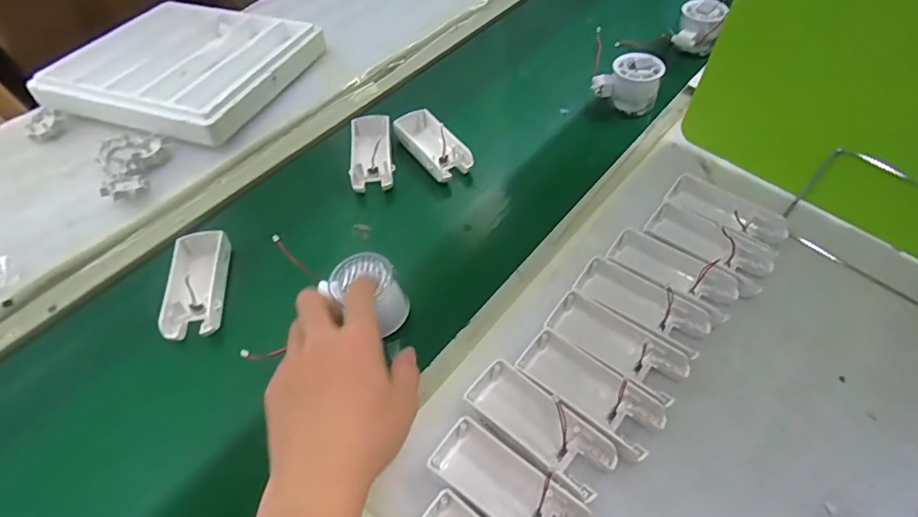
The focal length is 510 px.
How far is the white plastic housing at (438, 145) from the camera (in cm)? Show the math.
Endpoints: (404, 114), (464, 174)
Physical size ≈ 9.8 cm
Size in the image = √((464 − 404)² + (174 − 114)²) = 85 px
Depth = focal length × physical size / size in the image = 510 × 9.8 / 85 = 58.8 cm
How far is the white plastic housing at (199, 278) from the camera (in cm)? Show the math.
Endpoints: (197, 232), (181, 340)
Physical size ≈ 10.3 cm
Size in the image = √((197 − 181)² + (340 − 232)²) = 109 px
Depth = focal length × physical size / size in the image = 510 × 10.3 / 109 = 48.2 cm
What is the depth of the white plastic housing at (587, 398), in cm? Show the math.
Endpoints: (524, 350), (647, 454)
Physical size ≈ 12.2 cm
Size in the image = √((647 − 524)² + (454 − 350)²) = 161 px
Depth = focal length × physical size / size in the image = 510 × 12.2 / 161 = 38.6 cm
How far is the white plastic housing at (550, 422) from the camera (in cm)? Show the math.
Endpoints: (485, 370), (613, 469)
Physical size ≈ 11.7 cm
Size in the image = √((613 − 485)² + (469 − 370)²) = 162 px
Depth = focal length × physical size / size in the image = 510 × 11.7 / 162 = 36.8 cm
